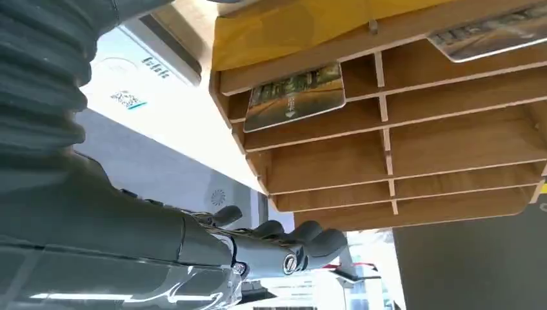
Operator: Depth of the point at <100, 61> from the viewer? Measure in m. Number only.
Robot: 0.20
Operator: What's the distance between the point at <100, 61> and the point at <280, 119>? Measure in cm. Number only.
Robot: 15
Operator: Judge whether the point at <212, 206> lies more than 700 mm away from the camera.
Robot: Yep.
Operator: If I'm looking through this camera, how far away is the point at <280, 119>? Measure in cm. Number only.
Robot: 14
